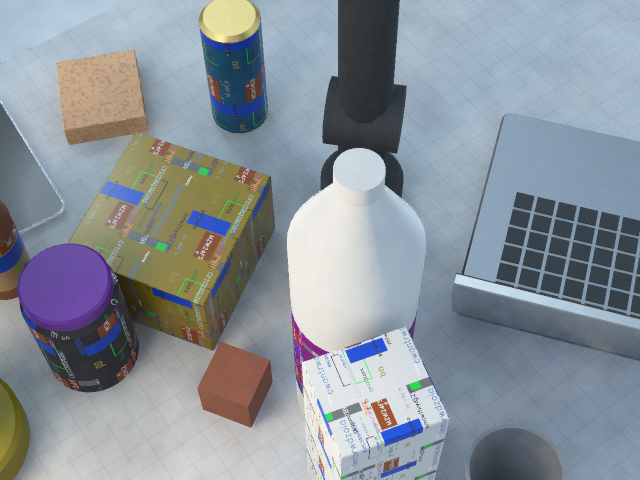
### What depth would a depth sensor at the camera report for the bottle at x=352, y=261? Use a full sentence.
The range from the camera to the bottle at x=352, y=261 is 0.64m.

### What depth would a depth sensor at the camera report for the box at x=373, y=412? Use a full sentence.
The range from the camera to the box at x=373, y=412 is 0.65m.

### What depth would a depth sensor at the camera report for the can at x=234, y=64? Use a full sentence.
The range from the camera to the can at x=234, y=64 is 0.92m.

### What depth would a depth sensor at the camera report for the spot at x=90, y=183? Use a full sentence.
The range from the camera to the spot at x=90, y=183 is 0.98m.

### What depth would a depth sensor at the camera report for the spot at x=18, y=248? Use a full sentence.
The range from the camera to the spot at x=18, y=248 is 0.88m.

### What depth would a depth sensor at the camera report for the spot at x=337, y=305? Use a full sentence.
The range from the camera to the spot at x=337, y=305 is 0.66m.

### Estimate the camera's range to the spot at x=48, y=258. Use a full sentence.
The distance between the camera and the spot at x=48, y=258 comes out to 0.80m.

